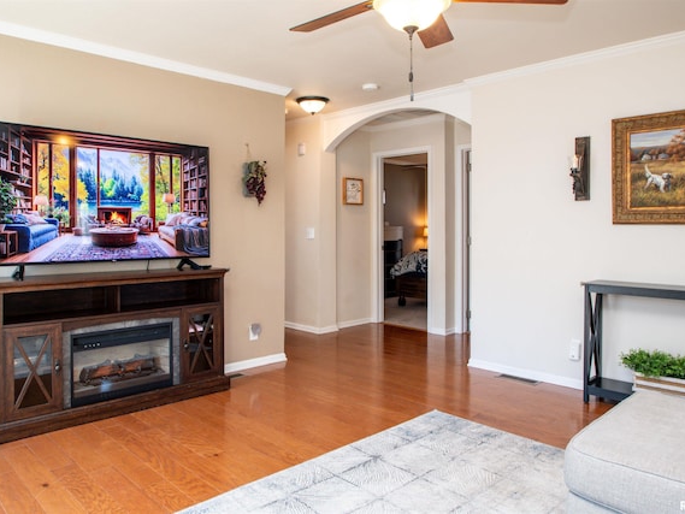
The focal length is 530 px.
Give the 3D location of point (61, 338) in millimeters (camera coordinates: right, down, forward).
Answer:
(-1681, 491, 3139)

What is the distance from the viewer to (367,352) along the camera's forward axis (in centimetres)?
517

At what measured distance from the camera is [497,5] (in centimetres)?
299

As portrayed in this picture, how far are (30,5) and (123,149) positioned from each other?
1.00 metres

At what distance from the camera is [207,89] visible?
13.9 feet

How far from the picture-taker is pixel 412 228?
33.5ft

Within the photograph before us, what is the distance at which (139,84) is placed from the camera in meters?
3.85

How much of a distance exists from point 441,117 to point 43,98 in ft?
13.2

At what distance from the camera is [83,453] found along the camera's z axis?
2.81m

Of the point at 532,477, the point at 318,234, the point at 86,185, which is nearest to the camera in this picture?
the point at 532,477

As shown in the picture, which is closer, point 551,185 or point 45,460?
point 45,460

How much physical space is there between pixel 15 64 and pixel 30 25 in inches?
10.2

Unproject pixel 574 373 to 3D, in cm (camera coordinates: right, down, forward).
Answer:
(176, 88, 403)

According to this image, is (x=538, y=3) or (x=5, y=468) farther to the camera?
(x=5, y=468)

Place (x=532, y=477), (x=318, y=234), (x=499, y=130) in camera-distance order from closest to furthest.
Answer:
(x=532, y=477) < (x=499, y=130) < (x=318, y=234)

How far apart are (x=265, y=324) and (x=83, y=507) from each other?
2.54 meters

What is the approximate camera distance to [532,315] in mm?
4250

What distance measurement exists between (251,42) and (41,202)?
1713mm

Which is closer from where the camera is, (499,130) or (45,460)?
(45,460)

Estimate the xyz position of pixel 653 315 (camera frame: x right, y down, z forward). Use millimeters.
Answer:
(2122, 403, 3651)

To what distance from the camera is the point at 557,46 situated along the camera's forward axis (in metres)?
3.69

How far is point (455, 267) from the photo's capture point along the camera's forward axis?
6058 mm

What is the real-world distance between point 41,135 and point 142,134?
731 millimetres
